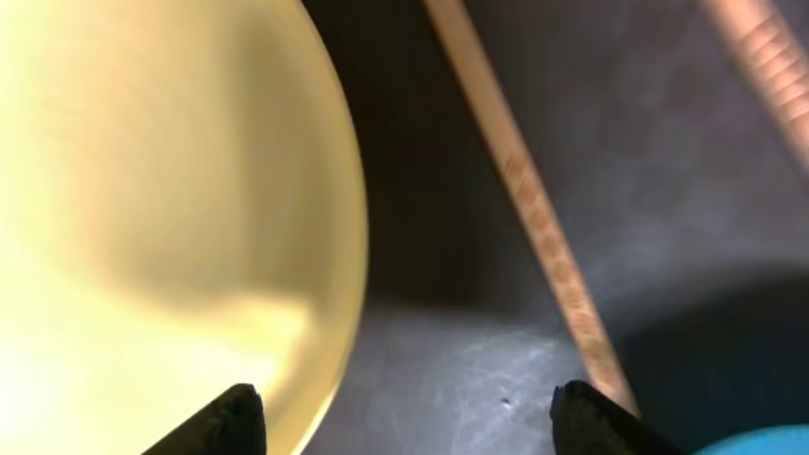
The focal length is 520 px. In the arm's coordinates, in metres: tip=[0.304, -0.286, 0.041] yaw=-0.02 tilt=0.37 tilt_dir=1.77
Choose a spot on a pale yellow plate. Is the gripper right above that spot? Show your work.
Pale yellow plate: at (129, 236)
Spot straight below the gripper: (412, 345)
Offset right in the picture ≈ -0.076 m
Offset up in the picture ≈ 0.026 m
Picture right, in the arm's axes = (cos(yaw), sin(yaw)) = (cos(-0.02), sin(-0.02)) = (1.000, -0.020)
Picture up, in the arm's axes = (-sin(yaw), cos(yaw)) = (0.020, 1.000)
Move = offset right × picture right + offset up × picture up = -0.076 × (1.000, -0.020) + 0.026 × (0.020, 1.000) = (-0.075, 0.028) m
Goal = tip + move = (0.304, -0.286) + (-0.075, 0.028) = (0.229, -0.258) m
Length of the move = √((-0.075)² + 0.028²) = 0.080 m
Lined up (within 0.02 m)? 0.080 ≥ 0.02, so no
